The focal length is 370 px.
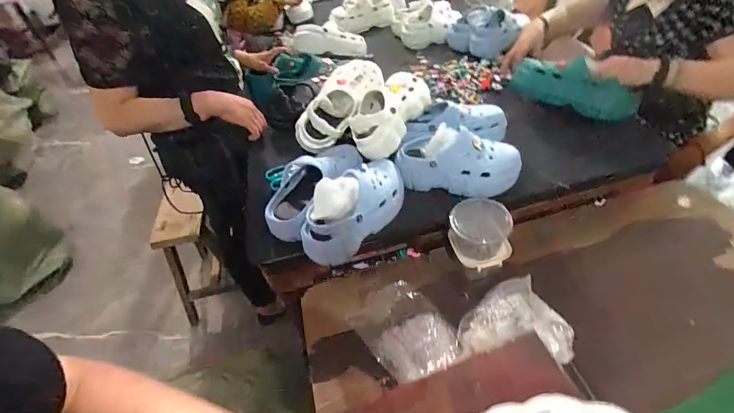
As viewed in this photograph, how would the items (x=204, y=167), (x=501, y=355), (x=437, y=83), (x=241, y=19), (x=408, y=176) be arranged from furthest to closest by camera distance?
1. (x=241, y=19)
2. (x=437, y=83)
3. (x=204, y=167)
4. (x=408, y=176)
5. (x=501, y=355)

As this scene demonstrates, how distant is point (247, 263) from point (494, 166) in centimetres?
93.4

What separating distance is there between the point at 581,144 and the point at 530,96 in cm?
16.7

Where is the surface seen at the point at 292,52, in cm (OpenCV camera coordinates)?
(-24.7, -51.0, 121.6)

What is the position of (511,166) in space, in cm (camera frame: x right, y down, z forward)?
(29.4, -8.1, 74.2)

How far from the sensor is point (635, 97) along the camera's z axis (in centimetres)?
81.4

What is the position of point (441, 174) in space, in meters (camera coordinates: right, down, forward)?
(0.155, -0.066, 0.768)

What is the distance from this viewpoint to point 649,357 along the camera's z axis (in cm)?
60.5

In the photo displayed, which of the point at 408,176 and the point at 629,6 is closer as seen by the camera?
the point at 408,176

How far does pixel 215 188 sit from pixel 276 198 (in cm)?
40.8

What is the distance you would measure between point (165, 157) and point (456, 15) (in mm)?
1071

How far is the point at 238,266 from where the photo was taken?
1321 mm

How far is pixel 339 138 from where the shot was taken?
821 mm

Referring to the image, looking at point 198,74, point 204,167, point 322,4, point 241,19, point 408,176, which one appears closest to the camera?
point 408,176

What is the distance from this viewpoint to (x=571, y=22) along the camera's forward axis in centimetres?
120.4

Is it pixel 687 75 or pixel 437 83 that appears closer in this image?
pixel 687 75

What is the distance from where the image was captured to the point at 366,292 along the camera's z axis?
77.9cm

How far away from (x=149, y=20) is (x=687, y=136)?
1493mm

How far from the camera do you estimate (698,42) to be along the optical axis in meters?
0.880

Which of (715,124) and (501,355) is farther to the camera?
(715,124)

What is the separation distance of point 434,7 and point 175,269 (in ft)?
4.304

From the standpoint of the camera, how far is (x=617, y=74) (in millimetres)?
807

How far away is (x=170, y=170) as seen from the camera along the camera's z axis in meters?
1.021
